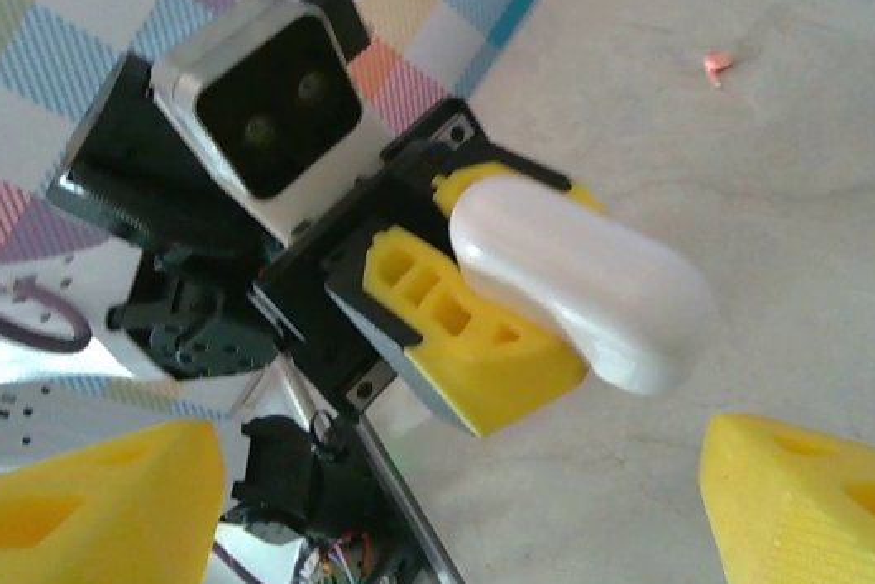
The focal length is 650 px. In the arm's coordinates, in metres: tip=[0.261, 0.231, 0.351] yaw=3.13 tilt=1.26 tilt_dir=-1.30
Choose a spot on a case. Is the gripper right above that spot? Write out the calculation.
Case: at (581, 278)
Where the gripper would land: below the picture
Offset right in the picture ~ 0.009 m
Offset up in the picture ~ 0.037 m
Picture right, in the arm's axes = (cos(yaw), sin(yaw)) = (cos(3.13), sin(3.13)) = (-1.000, 0.012)
Picture up, in the arm's axes = (-sin(yaw), cos(yaw)) = (-0.012, -1.000)
Move = offset right * picture right + offset up * picture up = 0.009 * (-1.000, 0.012) + 0.037 * (-0.012, -1.000) = (-0.009, -0.037) m
New position = tip + move = (0.261, 0.231) + (-0.009, -0.037) = (0.252, 0.194) m
Distance to move = sqrt((-0.009)**2 + (-0.037)**2) = 0.038 m
Lined up (within 0.02 m)? 0.038 >= 0.02, so no
